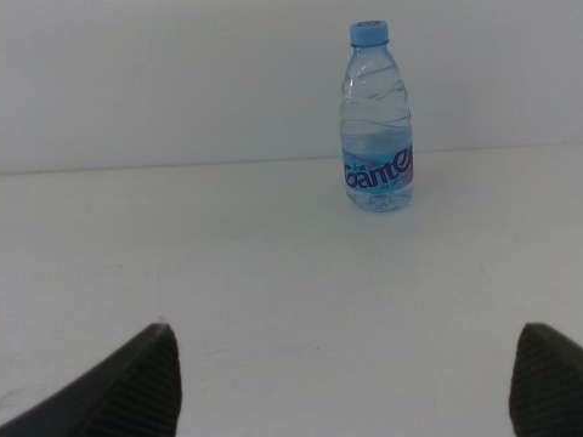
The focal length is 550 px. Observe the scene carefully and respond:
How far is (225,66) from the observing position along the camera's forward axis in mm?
615

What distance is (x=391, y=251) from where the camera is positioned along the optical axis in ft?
1.49

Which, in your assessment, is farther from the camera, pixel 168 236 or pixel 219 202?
pixel 219 202

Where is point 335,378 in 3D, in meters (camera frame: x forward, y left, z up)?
(0.342, -0.028, -0.100)

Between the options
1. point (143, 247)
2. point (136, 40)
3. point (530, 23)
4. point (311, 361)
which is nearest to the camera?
point (311, 361)

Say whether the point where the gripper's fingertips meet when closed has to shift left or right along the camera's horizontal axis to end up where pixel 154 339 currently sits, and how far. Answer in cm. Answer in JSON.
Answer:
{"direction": "left", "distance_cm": 3.8}

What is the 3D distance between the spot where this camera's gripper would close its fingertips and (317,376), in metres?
0.24

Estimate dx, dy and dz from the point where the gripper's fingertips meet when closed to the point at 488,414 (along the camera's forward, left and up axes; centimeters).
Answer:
(18.6, -9.8, -7.8)

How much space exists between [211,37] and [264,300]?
322 mm

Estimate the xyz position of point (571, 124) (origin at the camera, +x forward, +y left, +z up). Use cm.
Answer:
(58.6, -30.4, 10.2)

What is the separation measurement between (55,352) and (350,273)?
222 millimetres

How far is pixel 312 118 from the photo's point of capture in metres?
0.63

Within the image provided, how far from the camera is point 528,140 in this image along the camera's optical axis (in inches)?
23.77

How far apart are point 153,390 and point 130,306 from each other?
0.35 metres

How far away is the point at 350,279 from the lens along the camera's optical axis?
0.43m

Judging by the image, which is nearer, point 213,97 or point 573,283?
point 573,283

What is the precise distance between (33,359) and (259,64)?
0.37m

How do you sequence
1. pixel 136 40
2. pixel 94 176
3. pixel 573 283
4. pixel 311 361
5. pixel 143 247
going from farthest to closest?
pixel 94 176 > pixel 136 40 > pixel 143 247 > pixel 573 283 > pixel 311 361

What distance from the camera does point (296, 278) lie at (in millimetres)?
437

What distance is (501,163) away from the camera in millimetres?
575

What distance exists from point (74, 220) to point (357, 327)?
33.3cm

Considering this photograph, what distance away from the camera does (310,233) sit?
49.5cm

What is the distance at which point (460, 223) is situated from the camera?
0.48 m

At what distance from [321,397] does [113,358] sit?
0.25 meters

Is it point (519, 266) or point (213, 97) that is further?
point (213, 97)

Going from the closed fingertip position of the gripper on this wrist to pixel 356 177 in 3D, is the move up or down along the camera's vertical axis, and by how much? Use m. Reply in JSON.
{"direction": "up", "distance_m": 0.069}

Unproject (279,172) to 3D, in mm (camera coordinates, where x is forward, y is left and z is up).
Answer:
(615, 13, 51)
